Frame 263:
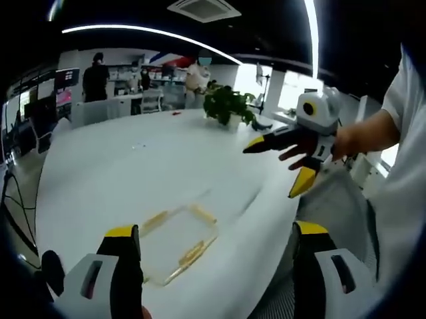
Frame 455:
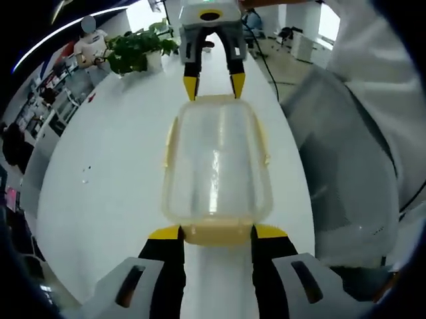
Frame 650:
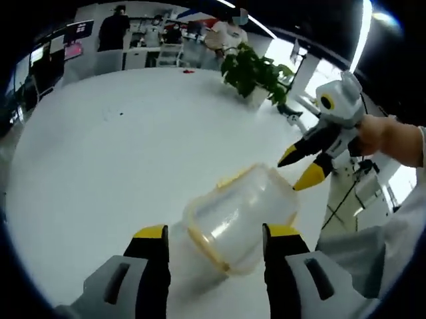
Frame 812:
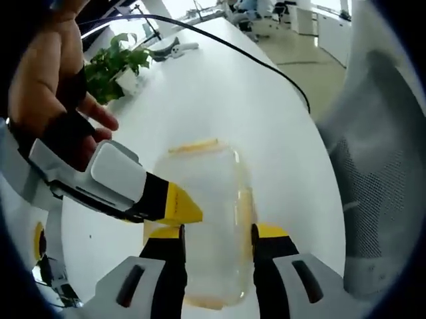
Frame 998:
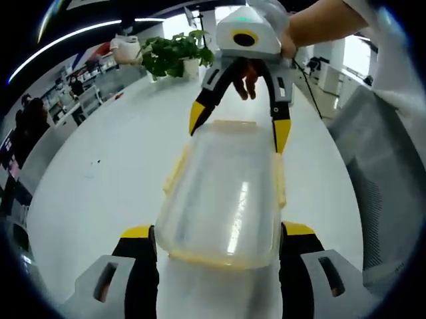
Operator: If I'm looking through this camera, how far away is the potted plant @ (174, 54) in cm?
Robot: 47.0
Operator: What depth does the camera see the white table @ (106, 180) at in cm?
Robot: 23.9
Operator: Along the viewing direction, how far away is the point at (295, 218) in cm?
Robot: 16.3
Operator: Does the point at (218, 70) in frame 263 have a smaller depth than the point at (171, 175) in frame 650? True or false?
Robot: false
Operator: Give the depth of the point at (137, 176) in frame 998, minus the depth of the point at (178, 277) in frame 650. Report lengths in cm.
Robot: 10.1
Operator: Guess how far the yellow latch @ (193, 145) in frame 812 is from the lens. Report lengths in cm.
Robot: 25.2
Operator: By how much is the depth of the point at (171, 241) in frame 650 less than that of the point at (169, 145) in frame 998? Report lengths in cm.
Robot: 11.5
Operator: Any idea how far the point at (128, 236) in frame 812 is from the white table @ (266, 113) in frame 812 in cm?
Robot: 36.2
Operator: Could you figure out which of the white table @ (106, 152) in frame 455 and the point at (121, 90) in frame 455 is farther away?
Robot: point at (121, 90) in frame 455
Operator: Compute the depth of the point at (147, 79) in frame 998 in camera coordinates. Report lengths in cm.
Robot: 88.0
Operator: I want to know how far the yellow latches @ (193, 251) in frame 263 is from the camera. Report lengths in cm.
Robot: 19.1
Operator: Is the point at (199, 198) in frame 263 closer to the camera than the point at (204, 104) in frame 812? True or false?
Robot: false
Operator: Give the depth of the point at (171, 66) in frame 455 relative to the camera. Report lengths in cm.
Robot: 58.5
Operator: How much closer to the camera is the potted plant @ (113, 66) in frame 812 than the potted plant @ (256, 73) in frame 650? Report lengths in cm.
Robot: 18.1
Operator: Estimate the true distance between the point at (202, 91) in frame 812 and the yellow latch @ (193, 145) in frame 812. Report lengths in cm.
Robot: 15.2
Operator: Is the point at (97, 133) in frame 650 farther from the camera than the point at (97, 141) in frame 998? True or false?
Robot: false
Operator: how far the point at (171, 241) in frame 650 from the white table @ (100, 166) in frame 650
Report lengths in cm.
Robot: 19.6
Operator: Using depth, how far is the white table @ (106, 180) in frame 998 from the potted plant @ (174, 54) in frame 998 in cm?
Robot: 55.7
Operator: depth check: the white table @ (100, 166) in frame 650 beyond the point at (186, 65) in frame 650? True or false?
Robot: false
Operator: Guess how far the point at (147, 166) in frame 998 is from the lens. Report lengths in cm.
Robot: 25.4
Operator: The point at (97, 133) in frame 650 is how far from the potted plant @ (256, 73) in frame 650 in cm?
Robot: 61.1
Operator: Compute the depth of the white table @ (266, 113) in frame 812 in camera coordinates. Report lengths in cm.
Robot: 23.4
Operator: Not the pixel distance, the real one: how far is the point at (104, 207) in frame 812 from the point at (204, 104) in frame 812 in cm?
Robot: 26.7
